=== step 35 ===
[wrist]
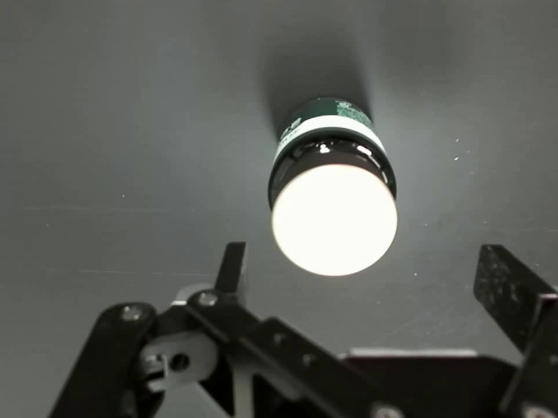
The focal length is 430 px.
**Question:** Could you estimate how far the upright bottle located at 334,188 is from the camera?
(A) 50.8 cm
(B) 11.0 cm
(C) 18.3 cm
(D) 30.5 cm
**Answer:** (C)

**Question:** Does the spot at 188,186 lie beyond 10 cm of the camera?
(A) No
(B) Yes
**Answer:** (B)

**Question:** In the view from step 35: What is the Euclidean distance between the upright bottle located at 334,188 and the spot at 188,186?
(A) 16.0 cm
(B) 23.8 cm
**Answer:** (A)

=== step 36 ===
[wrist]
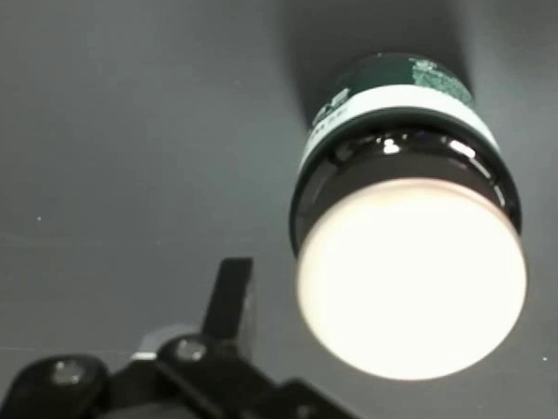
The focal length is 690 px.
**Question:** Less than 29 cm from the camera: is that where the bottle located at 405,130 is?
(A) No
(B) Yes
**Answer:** (B)

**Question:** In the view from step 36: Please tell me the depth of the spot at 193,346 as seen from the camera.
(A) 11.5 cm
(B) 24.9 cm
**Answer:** (A)

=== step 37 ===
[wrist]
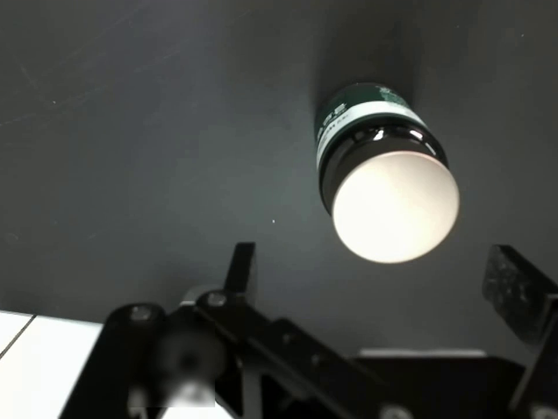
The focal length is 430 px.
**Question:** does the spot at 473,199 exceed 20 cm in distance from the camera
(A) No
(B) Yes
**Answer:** (B)

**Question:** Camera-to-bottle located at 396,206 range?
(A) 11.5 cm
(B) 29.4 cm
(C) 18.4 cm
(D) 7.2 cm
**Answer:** (C)

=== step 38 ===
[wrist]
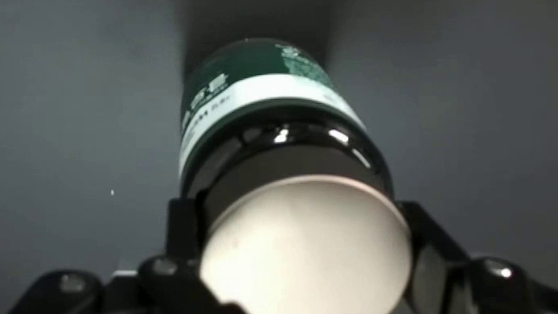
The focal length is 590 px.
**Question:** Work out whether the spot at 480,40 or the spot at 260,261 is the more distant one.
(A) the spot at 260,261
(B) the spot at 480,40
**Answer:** (B)

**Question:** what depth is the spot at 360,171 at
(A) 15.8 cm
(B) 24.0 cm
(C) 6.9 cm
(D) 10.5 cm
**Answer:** (A)

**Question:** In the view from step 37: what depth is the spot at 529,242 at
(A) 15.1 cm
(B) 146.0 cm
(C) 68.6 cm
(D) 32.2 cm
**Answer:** (D)

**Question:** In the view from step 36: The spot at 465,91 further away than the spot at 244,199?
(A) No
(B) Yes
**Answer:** (A)

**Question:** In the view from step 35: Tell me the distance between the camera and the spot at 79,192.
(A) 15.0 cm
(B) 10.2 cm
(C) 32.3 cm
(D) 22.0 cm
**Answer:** (C)

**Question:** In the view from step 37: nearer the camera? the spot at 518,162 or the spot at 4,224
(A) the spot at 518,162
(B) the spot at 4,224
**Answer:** (A)

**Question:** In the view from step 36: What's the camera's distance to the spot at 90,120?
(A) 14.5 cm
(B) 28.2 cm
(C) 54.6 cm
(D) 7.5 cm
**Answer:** (B)

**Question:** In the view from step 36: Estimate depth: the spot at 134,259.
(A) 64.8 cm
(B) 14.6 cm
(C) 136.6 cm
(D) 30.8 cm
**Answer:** (D)

